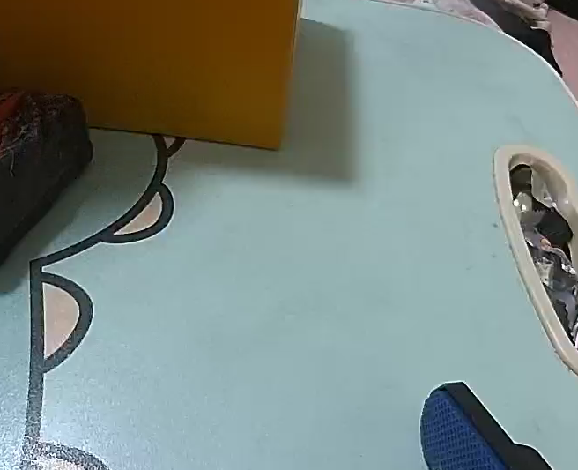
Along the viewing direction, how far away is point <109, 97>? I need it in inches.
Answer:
6.5in
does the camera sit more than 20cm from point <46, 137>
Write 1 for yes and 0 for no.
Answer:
0
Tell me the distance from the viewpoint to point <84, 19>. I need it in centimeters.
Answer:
14.3cm
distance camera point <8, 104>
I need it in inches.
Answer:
5.5in
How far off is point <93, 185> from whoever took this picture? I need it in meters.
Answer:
0.157m
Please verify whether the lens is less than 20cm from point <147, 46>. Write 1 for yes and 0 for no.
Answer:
1
